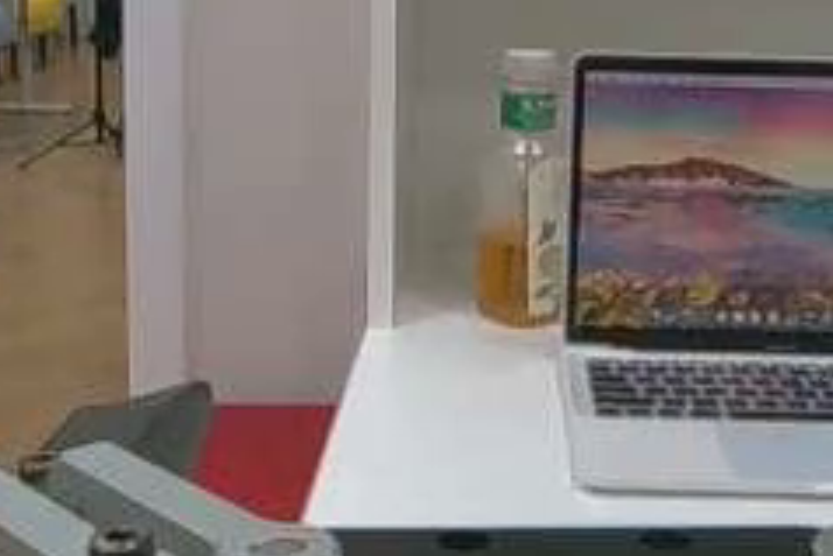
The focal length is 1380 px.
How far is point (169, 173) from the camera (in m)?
1.20
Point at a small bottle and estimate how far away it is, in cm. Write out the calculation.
Pixel: (523, 197)
Edge pixels: (521, 50), (521, 326)
Size in pixels = 326 - 50 = 276 px
Actual size: about 19.5 cm
Depth = focal length * actual size / size in pixels = 1380 * 19.5 / 276 = 97.5 cm
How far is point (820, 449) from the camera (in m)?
0.76
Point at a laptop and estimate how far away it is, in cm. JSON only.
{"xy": [789, 229], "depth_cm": 89.4}
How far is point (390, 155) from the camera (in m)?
0.95
